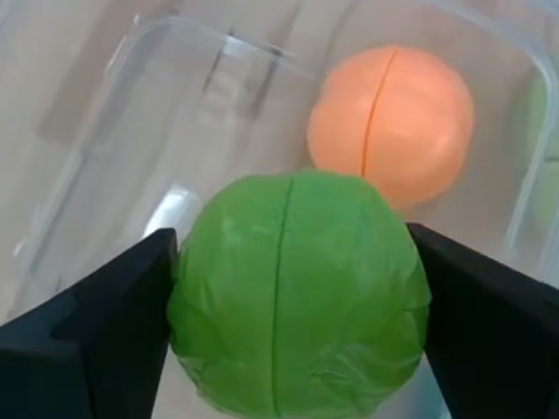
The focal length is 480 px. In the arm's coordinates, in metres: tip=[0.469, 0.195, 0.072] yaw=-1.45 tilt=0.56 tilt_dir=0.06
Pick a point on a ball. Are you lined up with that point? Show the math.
Ball: at (208, 293)
Spot straight below the gripper: (286, 248)
Error right in the image ≈ -0.017 m
Error up in the image ≈ -0.008 m
Image right, in the arm's axes = (cos(yaw), sin(yaw)) = (cos(-1.45), sin(-1.45)) = (0.121, -0.993)
Image up, in the arm's axes = (-sin(yaw), cos(yaw)) = (0.993, 0.121)
Move = error right × image right + error up × image up = -0.017 × (0.121, -0.993) + (-0.008) × (0.993, 0.121) = (-0.010, 0.016) m
New position = tip + move = (0.469, 0.195) + (-0.010, 0.016) = (0.459, 0.211) m
Length of the move = √((-0.010)² + 0.016²) = 0.019 m
Lined up (within 0.02 m)? 0.019 < 0.02, so yes
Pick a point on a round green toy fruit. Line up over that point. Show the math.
Round green toy fruit: at (297, 293)
Spot straight below the gripper: (286, 248)
Error right in the image ≈ -0.003 m
Error up in the image ≈ -0.009 m
Image right, in the arm's axes = (cos(yaw), sin(yaw)) = (cos(-1.45), sin(-1.45)) = (0.121, -0.993)
Image up, in the arm's axes = (-sin(yaw), cos(yaw)) = (0.993, 0.121)
Move = error right × image right + error up × image up = -0.003 × (0.121, -0.993) + (-0.009) × (0.993, 0.121) = (-0.009, 0.002) m
New position = tip + move = (0.469, 0.195) + (-0.009, 0.002) = (0.460, 0.197) m
Length of the move = √((-0.009)² + 0.002²) = 0.009 m
Already lined up (within 0.02 m)? 0.009 < 0.02, so yes
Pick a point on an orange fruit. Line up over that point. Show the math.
Orange fruit: at (390, 124)
Spot straight below the gripper: (286, 248)
Error right in the image ≈ 0.031 m
Error up in the image ≈ 0.034 m
Image right, in the arm's axes = (cos(yaw), sin(yaw)) = (cos(-1.45), sin(-1.45)) = (0.121, -0.993)
Image up, in the arm's axes = (-sin(yaw), cos(yaw)) = (0.993, 0.121)
Move = error right × image right + error up × image up = 0.031 × (0.121, -0.993) + 0.034 × (0.993, 0.121) = (0.038, -0.027) m
New position = tip + move = (0.469, 0.195) + (0.038, -0.027) = (0.507, 0.168) m
Length of the move = √(0.038² + (-0.027)²) = 0.047 m
Already lined up (within 0.02 m)? 0.047 ≥ 0.02, so no
